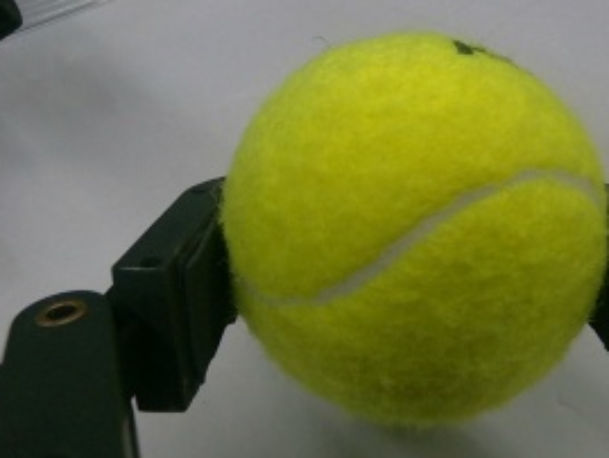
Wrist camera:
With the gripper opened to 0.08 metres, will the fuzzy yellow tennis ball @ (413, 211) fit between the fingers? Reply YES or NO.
YES.
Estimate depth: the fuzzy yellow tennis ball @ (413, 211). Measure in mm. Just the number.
53
